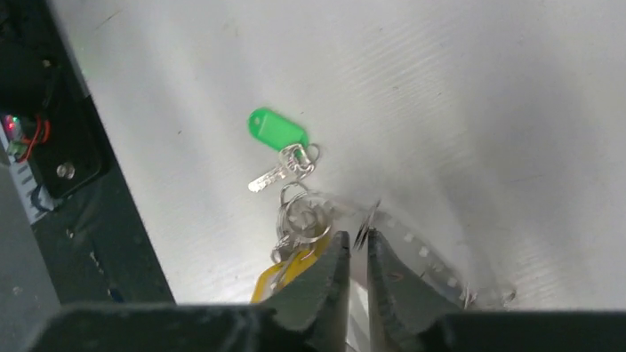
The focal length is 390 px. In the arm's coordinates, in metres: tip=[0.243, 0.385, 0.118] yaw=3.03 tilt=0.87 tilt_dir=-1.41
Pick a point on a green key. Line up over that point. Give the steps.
Green key: pixel (273, 129)
Spot straight below the gripper: (407, 212)
Error right in the picture: about -0.093 m
Error up in the picture: about 0.055 m
Picture right, in the arm's axes = (cos(yaw), sin(yaw)) = (cos(3.03), sin(3.03)) = (-0.994, 0.111)
Picture up, in the arm's axes = (-sin(yaw), cos(yaw)) = (-0.111, -0.994)
Move = error right * picture right + error up * picture up = -0.093 * (-0.994, 0.111) + 0.055 * (-0.111, -0.994) = (0.086, -0.065) m
New position = tip + move = (0.243, 0.385) + (0.086, -0.065) = (0.329, 0.320) m
Length of the move = sqrt(0.086^2 + (-0.065)^2) = 0.108 m
Lined up before moving (within 0.02 m)? 0.108 >= 0.02, so no
